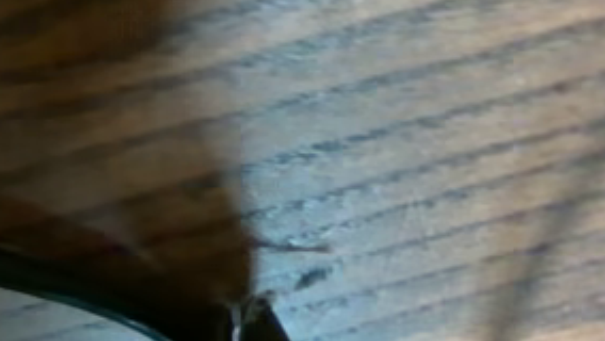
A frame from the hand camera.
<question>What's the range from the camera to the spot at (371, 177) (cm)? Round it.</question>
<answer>9 centimetres</answer>
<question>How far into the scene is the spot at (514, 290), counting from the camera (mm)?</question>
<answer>113 millimetres</answer>
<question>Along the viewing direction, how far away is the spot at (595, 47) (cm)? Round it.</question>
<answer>9 centimetres</answer>
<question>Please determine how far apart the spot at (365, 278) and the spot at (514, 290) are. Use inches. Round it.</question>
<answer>1 inch</answer>
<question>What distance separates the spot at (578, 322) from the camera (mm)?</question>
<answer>121 millimetres</answer>
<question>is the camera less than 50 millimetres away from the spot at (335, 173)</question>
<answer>nope</answer>
